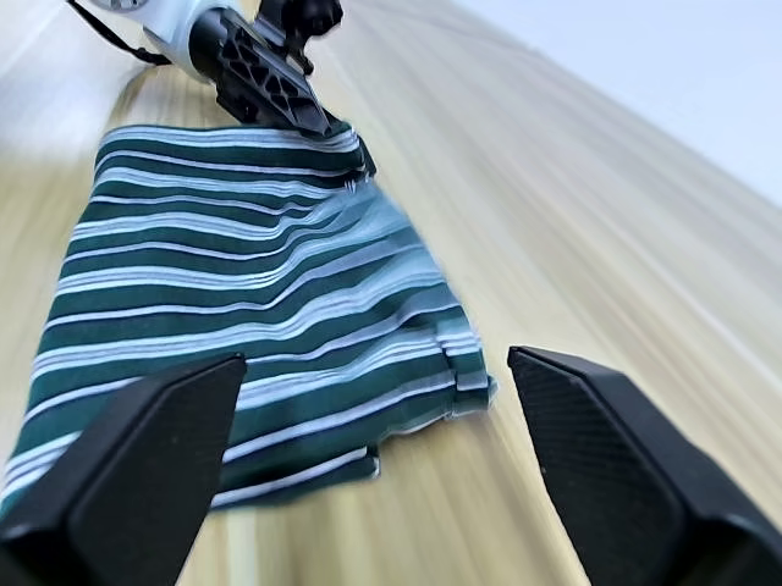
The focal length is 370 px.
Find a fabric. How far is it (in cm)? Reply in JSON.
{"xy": [257, 243], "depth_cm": 21.0}
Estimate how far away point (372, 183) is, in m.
0.27
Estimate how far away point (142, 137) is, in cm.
23.1
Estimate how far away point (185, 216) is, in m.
0.21
